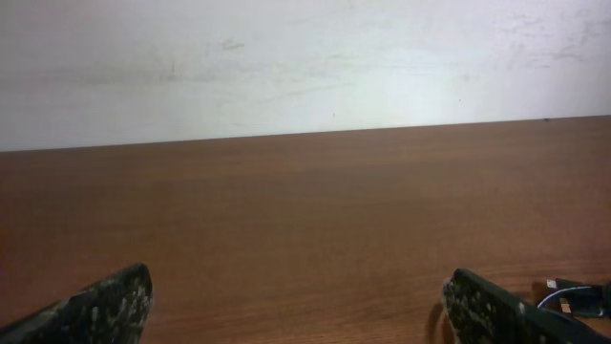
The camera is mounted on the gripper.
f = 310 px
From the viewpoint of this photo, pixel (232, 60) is 55.3 centimetres away.
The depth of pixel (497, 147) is 56.1 centimetres.
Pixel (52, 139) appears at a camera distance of 58.2 centimetres.
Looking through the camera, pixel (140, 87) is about 55.6 centimetres away.
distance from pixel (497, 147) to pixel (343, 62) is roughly 32.3 centimetres
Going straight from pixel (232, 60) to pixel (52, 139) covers 37.6 centimetres.
